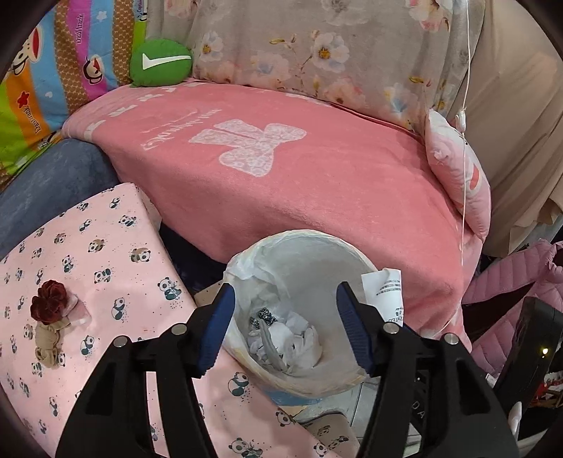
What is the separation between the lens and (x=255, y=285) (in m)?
0.346

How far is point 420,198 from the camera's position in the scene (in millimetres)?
445

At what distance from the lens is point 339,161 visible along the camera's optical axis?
1.539 feet

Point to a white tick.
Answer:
(160, 62)

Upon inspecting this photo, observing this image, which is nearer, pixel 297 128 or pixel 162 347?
pixel 162 347

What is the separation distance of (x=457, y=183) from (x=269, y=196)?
520mm

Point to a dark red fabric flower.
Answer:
(49, 305)

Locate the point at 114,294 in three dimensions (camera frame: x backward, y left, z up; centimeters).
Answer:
(-22.1, 24.0, -8.7)

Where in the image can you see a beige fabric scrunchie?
(48, 344)

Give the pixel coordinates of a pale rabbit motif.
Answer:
(251, 157)

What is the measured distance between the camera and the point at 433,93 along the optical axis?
0.547m

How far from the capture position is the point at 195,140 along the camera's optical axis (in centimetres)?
42.1

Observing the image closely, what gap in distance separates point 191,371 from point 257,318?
0.422m

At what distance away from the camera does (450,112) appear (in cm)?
56.3

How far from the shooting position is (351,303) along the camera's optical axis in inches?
4.00

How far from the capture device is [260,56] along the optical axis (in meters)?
0.706

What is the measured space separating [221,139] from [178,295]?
1.132 ft

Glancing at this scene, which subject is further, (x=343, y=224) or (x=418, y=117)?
(x=418, y=117)

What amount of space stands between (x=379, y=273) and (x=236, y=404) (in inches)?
8.14

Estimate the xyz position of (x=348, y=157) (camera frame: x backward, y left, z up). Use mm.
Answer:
(-491, -151, 179)

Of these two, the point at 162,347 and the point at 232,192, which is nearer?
the point at 162,347
